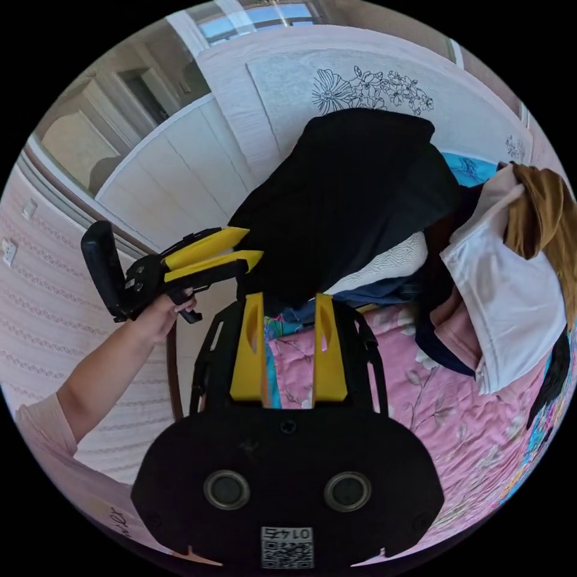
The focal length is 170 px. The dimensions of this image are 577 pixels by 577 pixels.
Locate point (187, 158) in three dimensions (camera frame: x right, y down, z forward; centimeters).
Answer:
(-31.9, -42.6, 36.9)

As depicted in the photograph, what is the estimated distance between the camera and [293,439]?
0.132ft

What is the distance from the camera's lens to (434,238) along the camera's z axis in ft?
0.614

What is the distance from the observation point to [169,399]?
86.9 cm

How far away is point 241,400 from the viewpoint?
5.8 centimetres

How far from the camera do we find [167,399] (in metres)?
0.859

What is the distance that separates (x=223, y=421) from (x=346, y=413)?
4.1 centimetres

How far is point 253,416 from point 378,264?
0.744 feet

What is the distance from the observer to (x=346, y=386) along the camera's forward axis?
61 mm

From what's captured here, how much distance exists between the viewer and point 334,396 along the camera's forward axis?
0.190 ft

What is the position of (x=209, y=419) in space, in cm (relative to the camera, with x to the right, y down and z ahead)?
(-2.7, 4.2, 4.4)

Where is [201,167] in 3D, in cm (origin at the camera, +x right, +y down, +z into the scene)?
(-27.6, -39.7, 39.9)

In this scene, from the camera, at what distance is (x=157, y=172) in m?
0.368

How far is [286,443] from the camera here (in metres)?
0.039

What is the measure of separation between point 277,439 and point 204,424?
0.082ft

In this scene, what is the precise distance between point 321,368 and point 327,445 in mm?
34

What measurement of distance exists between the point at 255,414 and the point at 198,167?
62.4 cm
